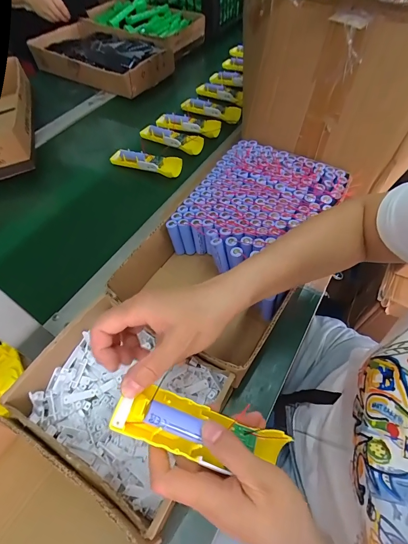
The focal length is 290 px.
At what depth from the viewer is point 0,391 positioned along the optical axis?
14.90 inches

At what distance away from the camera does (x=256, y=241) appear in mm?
443

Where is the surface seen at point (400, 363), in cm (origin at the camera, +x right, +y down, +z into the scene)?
(15.5, 7.3, 23.2)

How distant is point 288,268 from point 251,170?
0.28m

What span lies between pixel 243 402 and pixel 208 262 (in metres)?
0.23

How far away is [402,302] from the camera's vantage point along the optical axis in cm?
68.8

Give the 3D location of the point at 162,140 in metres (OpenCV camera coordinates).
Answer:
(-0.095, -0.300, 0.673)

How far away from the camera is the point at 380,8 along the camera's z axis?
0.37m

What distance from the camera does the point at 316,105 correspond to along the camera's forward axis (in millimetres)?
475

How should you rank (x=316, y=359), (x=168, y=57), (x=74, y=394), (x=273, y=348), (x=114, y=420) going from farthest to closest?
(x=168, y=57)
(x=316, y=359)
(x=273, y=348)
(x=74, y=394)
(x=114, y=420)

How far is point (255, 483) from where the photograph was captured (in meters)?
0.22

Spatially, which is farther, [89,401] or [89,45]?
[89,45]

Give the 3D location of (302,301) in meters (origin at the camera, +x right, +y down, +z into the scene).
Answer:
(0.155, 0.046, 0.462)

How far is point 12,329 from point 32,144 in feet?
1.59

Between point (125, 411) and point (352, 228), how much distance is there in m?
0.30

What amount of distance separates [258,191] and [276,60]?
22.2 cm

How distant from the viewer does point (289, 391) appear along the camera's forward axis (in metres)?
0.54

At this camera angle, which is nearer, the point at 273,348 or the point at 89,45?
the point at 273,348

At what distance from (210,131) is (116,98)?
1.071ft

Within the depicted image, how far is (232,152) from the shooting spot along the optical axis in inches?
21.63

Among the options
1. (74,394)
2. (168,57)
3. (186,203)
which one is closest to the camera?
(74,394)

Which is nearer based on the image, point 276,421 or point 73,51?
point 276,421

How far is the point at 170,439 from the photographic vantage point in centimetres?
24.3
